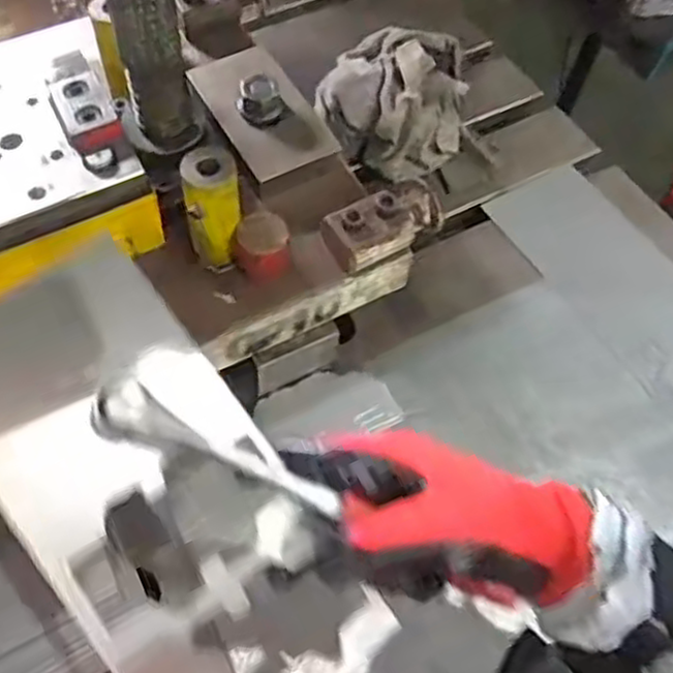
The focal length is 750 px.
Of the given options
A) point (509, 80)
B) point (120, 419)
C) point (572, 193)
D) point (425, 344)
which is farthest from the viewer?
point (509, 80)

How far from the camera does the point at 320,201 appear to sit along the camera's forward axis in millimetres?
634

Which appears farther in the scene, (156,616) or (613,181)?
(613,181)

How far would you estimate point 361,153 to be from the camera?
821 millimetres

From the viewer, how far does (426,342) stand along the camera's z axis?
0.737 metres

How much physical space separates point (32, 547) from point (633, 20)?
2.766 meters

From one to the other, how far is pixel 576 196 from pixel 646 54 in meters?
2.152

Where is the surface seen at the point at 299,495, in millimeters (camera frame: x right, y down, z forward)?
(-19, 75, 372)

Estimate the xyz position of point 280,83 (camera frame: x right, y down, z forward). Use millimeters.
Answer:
(-50, -227, 651)

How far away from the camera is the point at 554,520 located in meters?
0.371

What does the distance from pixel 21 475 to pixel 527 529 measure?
23.9 centimetres

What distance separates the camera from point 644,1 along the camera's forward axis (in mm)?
2485

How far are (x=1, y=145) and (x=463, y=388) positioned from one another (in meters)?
0.447

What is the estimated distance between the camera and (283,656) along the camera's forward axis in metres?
0.581

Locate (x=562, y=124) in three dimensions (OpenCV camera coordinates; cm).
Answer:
(26.1, -24.8, 88.0)

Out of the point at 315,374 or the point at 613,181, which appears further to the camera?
the point at 613,181

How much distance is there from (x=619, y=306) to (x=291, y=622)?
0.432 meters

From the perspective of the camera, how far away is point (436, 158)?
81.8 cm

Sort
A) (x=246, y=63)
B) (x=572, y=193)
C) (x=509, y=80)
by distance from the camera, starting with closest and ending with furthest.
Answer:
1. (x=246, y=63)
2. (x=572, y=193)
3. (x=509, y=80)

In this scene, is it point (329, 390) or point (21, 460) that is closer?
point (21, 460)

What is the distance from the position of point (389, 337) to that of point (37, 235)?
0.359 m

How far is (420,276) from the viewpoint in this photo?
2.388ft

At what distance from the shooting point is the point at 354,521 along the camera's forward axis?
1.162ft
